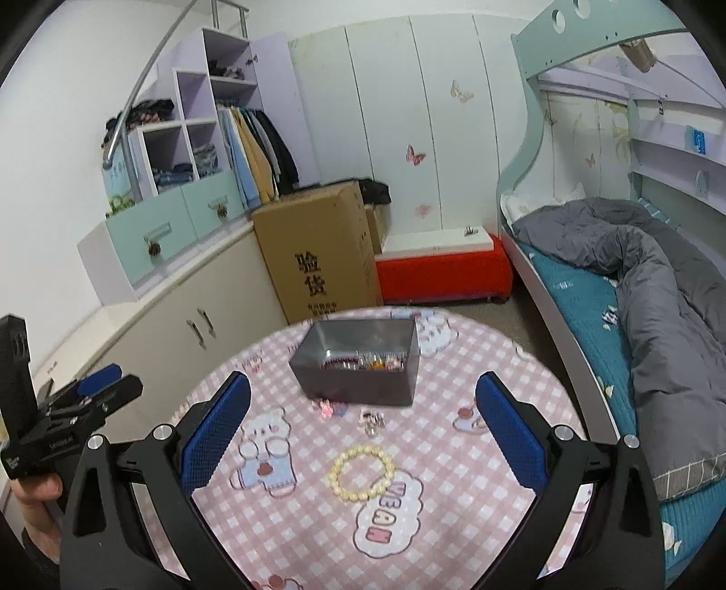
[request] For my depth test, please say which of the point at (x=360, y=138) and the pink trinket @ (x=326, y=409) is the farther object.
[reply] It would be the point at (x=360, y=138).
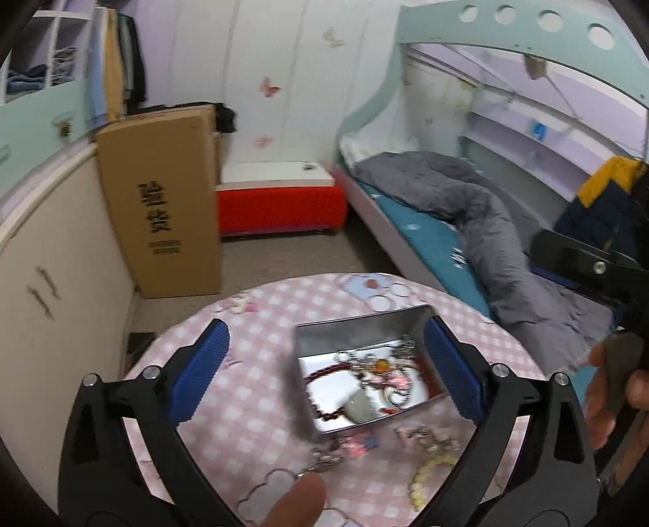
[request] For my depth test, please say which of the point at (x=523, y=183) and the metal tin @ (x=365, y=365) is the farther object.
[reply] It would be the point at (x=523, y=183).
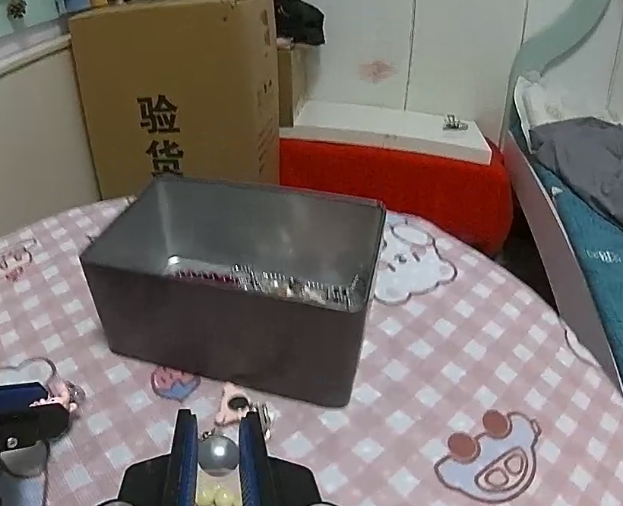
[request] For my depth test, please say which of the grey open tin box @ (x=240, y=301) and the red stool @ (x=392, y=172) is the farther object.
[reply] It would be the red stool.
